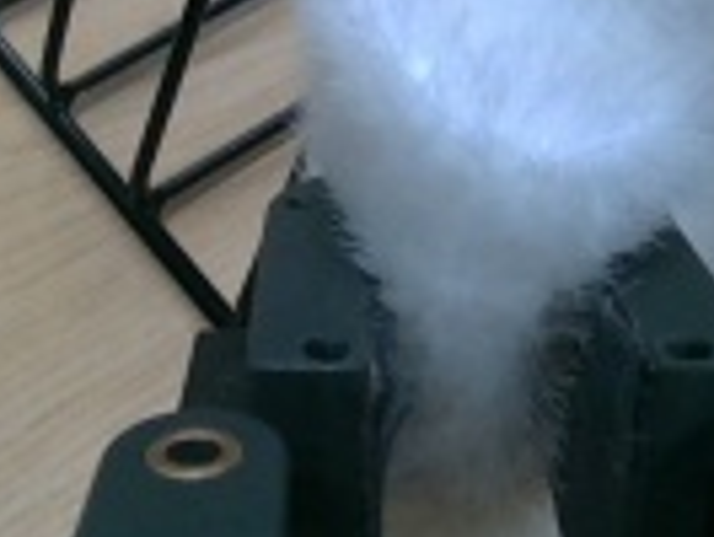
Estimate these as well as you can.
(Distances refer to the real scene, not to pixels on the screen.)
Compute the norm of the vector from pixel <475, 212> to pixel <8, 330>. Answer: 14 cm.
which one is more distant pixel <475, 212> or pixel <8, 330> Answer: Pixel <8, 330>.
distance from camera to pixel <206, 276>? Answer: 20 cm.
